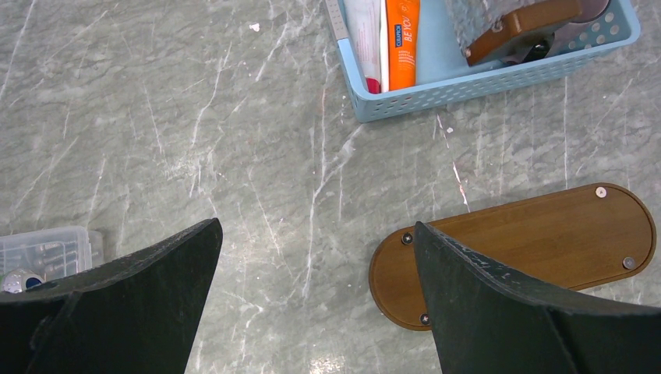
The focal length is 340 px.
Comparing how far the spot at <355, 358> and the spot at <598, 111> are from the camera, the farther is the spot at <598, 111>.
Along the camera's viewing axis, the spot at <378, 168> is 37.6 cm out.
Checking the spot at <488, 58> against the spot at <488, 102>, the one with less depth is the spot at <488, 58>.
